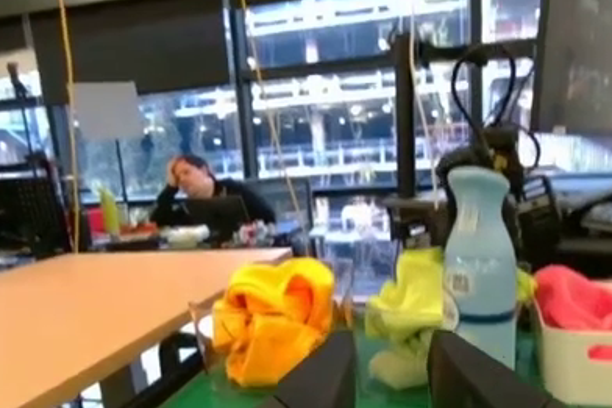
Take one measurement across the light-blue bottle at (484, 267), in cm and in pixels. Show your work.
Real span ≈ 5.4 cm
Edge pixels: (444, 267), (515, 267)
Apparent span = 515 - 444 = 71 px
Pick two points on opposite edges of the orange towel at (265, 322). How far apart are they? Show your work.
Real span ≈ 13.9 cm
Edge pixels: (214, 322), (331, 322)
Apparent span = 331 - 214 = 117 px
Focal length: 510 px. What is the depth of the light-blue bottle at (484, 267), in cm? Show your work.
Depth = focal length · real span / apparent span = 510 · 5.4 / 71 = 38.8 cm
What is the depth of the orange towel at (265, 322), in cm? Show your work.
Depth = focal length · real span / apparent span = 510 · 13.9 / 117 = 60.6 cm
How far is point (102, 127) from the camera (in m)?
3.446
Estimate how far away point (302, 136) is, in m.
3.564
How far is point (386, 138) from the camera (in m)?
3.464
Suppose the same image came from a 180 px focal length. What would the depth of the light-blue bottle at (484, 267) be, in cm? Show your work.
Depth = focal length · real span / apparent span = 180 · 5.4 / 71 = 13.7 cm
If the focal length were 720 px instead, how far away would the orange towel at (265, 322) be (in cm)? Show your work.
Depth = focal length · real span / apparent span = 720 · 13.9 / 117 = 85.5 cm
